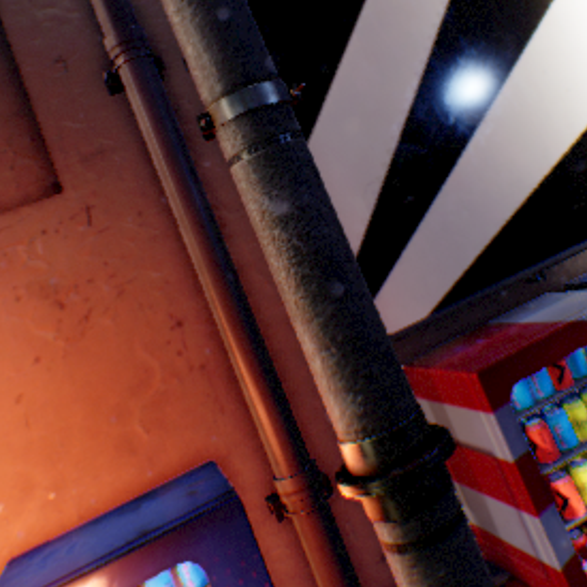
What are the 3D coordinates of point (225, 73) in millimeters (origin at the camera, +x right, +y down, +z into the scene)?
(-167, -538, 1586)

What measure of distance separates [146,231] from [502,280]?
2.17m

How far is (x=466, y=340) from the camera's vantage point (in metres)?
4.16

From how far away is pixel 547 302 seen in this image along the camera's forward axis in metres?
4.24

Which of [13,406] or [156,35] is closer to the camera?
[13,406]

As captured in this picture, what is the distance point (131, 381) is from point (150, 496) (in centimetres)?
59

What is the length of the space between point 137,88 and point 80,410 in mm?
1766

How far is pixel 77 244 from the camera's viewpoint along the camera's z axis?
3868mm

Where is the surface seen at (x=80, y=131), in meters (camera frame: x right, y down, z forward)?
(-1.26, -0.97, 3.89)

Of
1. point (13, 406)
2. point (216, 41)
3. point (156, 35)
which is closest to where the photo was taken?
point (216, 41)

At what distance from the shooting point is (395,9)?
13.8 ft

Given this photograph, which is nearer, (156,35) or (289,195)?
(289,195)

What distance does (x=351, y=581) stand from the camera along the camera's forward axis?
12.4 feet

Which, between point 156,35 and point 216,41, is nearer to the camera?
point 216,41

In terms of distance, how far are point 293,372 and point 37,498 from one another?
1483 millimetres

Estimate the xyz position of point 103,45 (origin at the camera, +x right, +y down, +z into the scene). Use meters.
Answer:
(-1.16, -1.51, 3.94)

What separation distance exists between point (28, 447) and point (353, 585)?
180cm

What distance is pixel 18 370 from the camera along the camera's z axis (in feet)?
12.4

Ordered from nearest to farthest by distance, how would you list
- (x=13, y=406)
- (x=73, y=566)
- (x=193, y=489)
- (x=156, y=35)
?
1. (x=73, y=566)
2. (x=193, y=489)
3. (x=13, y=406)
4. (x=156, y=35)

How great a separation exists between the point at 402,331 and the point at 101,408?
1727 mm

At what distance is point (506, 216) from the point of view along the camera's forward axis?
4295mm

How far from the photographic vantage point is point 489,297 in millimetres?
4451

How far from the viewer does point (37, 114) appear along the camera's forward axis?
12.6ft
